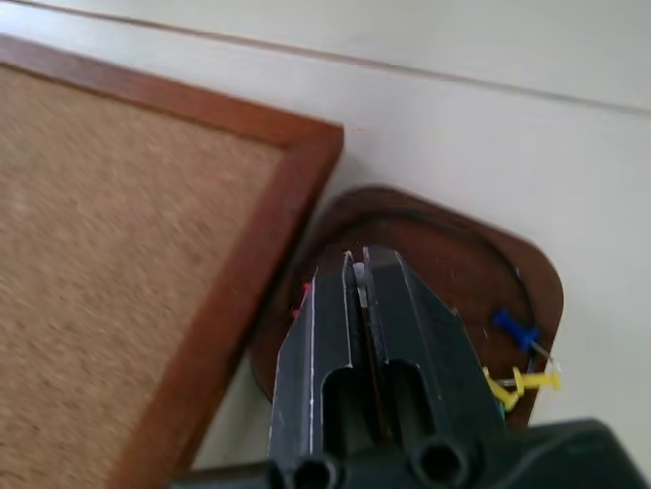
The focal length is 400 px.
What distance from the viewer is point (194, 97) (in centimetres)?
18.5

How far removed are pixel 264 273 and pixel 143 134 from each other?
96mm

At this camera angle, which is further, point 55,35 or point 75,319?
point 55,35

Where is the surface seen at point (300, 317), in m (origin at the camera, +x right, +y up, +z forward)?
(-0.004, -0.014, 0.075)

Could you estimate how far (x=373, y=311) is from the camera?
0.072 meters

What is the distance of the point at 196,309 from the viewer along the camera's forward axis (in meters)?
0.153

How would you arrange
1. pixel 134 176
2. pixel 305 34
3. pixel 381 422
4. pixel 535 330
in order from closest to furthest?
pixel 381 422 < pixel 535 330 < pixel 134 176 < pixel 305 34

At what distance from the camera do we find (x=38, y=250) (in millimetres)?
166

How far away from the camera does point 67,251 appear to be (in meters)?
0.165

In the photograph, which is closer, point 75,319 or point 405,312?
point 405,312

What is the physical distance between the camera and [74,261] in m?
0.163

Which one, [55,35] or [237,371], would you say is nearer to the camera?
[237,371]

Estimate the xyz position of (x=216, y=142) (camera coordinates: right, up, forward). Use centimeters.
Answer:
(-4.8, 4.7, 18.6)

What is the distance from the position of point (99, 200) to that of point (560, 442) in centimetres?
18.5

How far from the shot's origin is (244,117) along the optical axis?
178 mm

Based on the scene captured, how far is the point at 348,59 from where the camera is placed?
0.755 ft

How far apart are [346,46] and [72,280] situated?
187 millimetres

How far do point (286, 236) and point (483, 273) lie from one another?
7.7 cm

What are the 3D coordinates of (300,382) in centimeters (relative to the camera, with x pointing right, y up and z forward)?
(-0.3, -2.2, 6.3)

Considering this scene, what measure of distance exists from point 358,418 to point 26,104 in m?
0.234

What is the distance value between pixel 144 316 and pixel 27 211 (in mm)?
79

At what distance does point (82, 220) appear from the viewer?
171mm

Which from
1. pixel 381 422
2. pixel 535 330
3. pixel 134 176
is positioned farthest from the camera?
pixel 134 176
